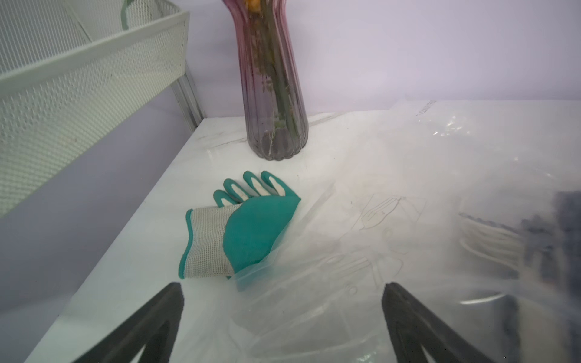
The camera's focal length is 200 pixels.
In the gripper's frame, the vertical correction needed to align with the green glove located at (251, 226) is 0.06 meters down.
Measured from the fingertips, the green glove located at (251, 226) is 0.14 meters away.
